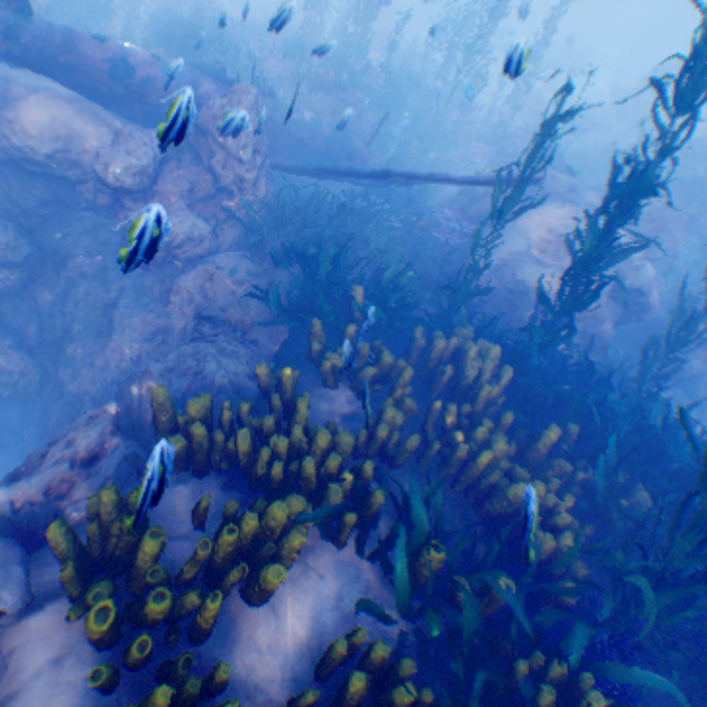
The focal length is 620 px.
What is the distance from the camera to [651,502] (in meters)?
7.18

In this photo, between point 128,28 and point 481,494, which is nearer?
point 481,494

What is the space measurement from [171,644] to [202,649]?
283 millimetres

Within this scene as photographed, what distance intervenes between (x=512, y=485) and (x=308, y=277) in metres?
4.52

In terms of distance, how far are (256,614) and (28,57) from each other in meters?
9.82

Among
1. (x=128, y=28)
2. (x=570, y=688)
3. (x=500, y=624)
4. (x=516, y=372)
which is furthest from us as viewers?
(x=128, y=28)

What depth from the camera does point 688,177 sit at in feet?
70.5

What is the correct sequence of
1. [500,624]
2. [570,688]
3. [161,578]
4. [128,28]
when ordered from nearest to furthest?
[161,578] < [570,688] < [500,624] < [128,28]

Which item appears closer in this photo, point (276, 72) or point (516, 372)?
point (516, 372)

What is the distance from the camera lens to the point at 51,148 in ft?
32.6

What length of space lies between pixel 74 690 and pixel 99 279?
8.10 meters

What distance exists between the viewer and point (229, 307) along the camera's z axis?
360 inches

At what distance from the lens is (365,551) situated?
557cm

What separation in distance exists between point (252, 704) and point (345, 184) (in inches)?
500

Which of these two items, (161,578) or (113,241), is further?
(113,241)

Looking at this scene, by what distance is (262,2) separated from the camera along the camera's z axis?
118ft

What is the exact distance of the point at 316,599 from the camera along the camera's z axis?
5110 millimetres

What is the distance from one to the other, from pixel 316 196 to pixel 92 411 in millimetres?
7445

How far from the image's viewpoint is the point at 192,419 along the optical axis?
5494 mm

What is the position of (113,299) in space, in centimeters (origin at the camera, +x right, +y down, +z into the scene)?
(-424, -96, 1040)

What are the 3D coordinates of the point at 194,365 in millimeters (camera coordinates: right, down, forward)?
(-1908, 116, 7290)

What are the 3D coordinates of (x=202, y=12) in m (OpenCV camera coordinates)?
(-6.60, -15.08, 24.79)

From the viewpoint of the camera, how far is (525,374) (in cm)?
841
